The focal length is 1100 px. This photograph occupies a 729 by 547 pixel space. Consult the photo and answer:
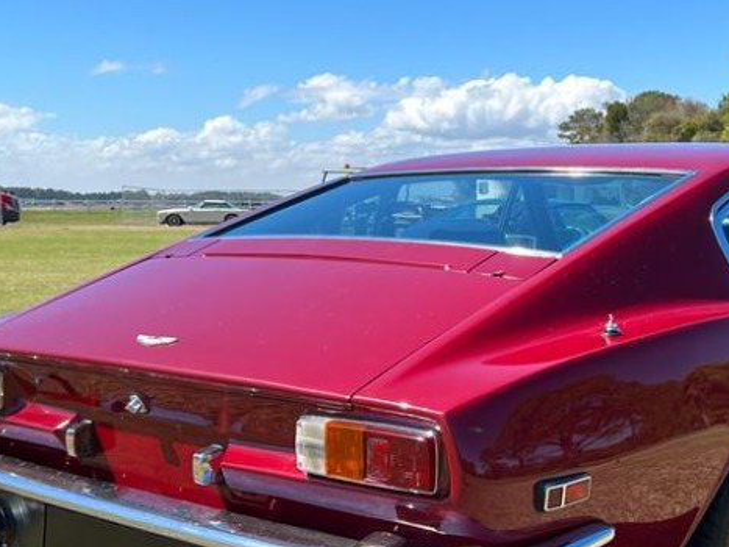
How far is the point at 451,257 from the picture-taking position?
9.04ft

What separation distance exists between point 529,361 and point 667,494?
0.45 metres

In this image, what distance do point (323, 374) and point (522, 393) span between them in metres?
0.40

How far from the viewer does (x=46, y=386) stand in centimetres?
268

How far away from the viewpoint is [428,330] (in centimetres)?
229

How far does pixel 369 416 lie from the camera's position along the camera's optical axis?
207 centimetres

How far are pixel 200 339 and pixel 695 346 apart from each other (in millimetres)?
1105

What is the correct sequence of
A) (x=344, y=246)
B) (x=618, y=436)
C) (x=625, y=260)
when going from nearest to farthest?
(x=618, y=436), (x=625, y=260), (x=344, y=246)

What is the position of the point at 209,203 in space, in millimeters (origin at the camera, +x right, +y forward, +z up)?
(-7382, 55183, 3323)

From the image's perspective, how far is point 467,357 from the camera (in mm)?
2183

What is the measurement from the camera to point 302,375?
7.26 feet

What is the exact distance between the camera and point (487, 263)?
2.64m

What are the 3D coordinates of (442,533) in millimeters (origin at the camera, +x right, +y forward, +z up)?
(143, 2002, -478)

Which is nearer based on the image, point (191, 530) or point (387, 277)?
point (191, 530)

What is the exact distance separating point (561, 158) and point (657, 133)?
72340 millimetres

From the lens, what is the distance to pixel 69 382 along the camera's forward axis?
2.62m

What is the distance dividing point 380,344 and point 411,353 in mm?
98

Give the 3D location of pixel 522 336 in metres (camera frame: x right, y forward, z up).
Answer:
(0.33, 2.28, -0.13)

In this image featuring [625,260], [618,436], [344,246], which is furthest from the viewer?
[344,246]

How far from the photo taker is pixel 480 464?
1.97 meters

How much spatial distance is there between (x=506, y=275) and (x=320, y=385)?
1.93 feet

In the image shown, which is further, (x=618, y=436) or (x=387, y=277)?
(x=387, y=277)
